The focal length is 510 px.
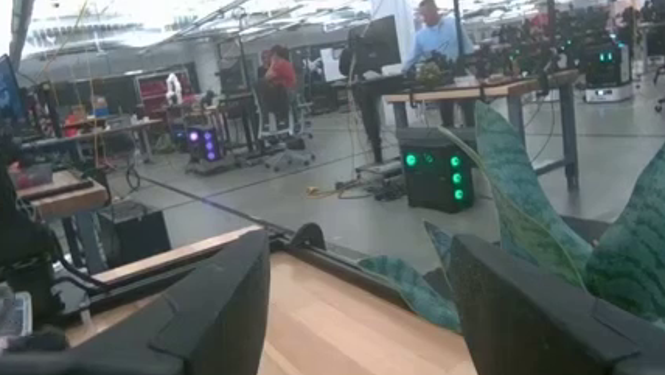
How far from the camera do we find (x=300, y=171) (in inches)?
202.81

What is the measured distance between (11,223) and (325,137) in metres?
4.601

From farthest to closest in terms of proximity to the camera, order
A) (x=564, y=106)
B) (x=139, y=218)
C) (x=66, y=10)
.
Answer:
(x=66, y=10)
(x=564, y=106)
(x=139, y=218)

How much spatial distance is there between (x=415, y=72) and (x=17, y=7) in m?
3.703

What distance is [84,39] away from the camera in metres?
4.869

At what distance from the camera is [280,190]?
4.997 m

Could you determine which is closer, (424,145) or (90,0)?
(424,145)

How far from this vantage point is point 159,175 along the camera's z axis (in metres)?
5.175

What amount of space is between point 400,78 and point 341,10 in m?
1.206

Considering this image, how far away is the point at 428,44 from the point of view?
4265 mm

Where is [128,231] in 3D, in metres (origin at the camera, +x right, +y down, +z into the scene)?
(-1.055, 0.223, 2.565)

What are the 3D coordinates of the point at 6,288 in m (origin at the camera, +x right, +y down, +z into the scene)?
(-0.428, 0.133, 0.646)

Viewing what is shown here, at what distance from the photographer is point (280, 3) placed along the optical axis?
16.743ft

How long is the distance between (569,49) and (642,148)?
3.215 feet

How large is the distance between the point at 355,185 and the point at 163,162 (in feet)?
6.876

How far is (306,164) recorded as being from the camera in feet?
16.943

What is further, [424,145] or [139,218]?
[424,145]

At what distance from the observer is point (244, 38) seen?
520.2 centimetres

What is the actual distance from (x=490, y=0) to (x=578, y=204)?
203.9 cm

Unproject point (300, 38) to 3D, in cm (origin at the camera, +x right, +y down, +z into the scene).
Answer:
(-33.5, -154.1, 517.9)

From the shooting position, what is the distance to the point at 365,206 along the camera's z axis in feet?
13.712

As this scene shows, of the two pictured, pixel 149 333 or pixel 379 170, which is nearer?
pixel 149 333

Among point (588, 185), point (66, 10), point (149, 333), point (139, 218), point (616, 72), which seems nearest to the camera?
point (149, 333)
